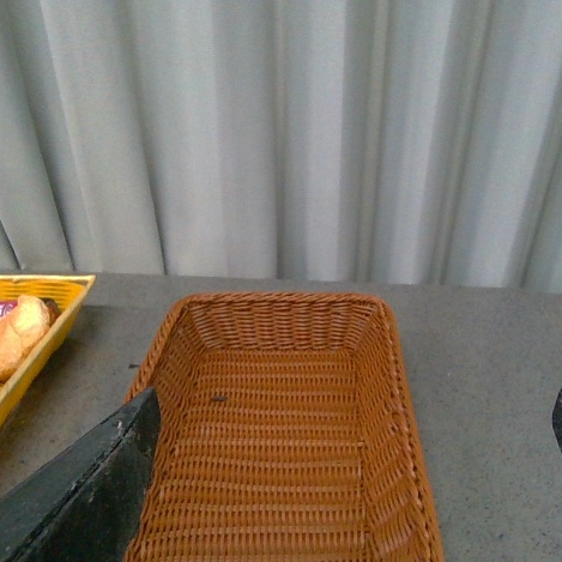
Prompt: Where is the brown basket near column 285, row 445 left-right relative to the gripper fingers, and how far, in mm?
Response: left: 30

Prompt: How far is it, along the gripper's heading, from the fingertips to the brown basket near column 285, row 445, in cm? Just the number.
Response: 23.1

